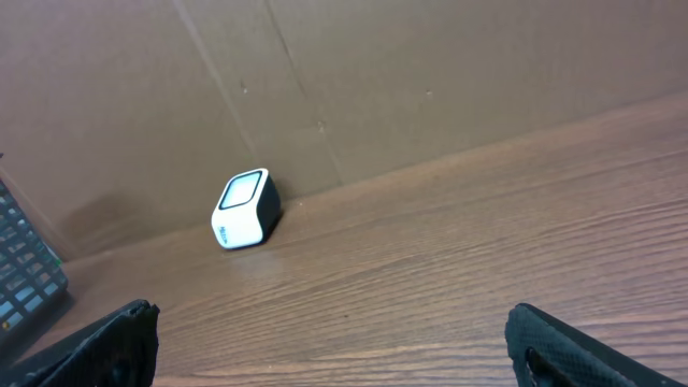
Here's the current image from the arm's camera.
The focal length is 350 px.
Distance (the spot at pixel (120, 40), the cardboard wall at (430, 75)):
54 centimetres
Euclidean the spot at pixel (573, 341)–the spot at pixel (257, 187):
55 centimetres
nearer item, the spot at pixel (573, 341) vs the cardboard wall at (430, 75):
The spot at pixel (573, 341)
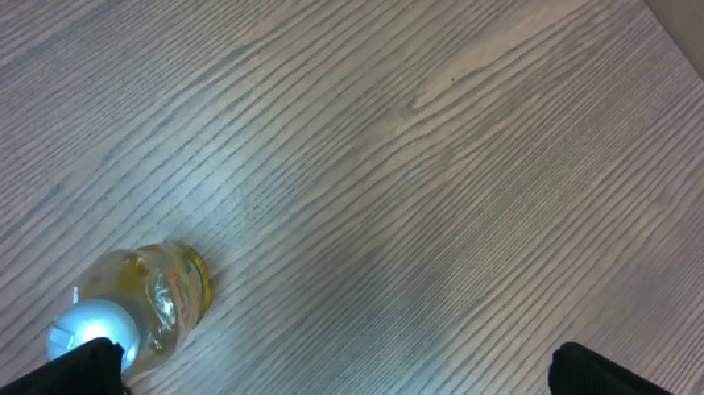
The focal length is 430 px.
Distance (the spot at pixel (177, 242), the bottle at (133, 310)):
16 centimetres
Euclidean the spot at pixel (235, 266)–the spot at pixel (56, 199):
13 centimetres
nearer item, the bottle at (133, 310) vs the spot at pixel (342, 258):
The bottle at (133, 310)
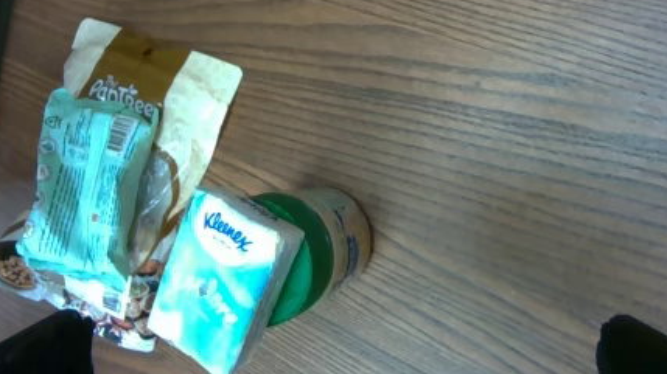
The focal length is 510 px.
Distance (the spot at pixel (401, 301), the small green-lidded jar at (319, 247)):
9 centimetres
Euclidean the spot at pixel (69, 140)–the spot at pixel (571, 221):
32 centimetres
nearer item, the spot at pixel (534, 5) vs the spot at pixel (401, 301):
The spot at pixel (534, 5)
